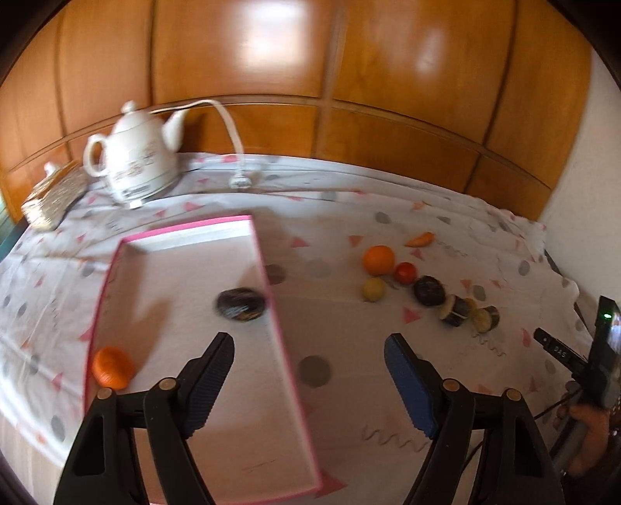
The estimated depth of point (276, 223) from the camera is 33.3 centimetres.
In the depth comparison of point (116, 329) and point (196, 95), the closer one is point (116, 329).
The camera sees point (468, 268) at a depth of 33.4 centimetres.
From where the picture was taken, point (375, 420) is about 17.0 centimetres away.
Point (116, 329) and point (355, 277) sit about 28.5 centimetres from each other.
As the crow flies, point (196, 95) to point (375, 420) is 59.3 centimetres.
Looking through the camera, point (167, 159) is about 34.6 centimetres away.
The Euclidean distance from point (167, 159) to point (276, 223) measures 25.4 centimetres.
